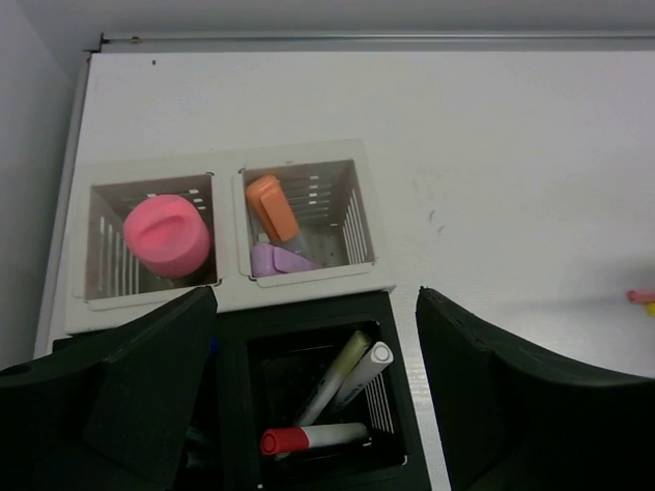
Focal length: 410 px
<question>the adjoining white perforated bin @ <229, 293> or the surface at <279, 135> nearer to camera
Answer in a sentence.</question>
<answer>In the depth comparison of the adjoining white perforated bin @ <229, 293> and the surface at <279, 135>, the closer one is the adjoining white perforated bin @ <229, 293>.</answer>
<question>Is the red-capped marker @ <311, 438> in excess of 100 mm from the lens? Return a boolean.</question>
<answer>true</answer>
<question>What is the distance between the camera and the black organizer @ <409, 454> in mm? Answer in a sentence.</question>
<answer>From the look of it, the black organizer @ <409, 454> is 208 mm from the camera.</answer>
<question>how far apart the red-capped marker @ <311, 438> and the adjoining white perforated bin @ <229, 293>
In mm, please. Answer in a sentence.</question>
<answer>The real-world distance between the red-capped marker @ <311, 438> and the adjoining white perforated bin @ <229, 293> is approximately 94 mm.</answer>
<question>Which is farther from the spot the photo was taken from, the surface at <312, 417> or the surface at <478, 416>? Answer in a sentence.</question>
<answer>Of the surface at <312, 417> and the surface at <478, 416>, the one with the larger depth is the surface at <312, 417>.</answer>
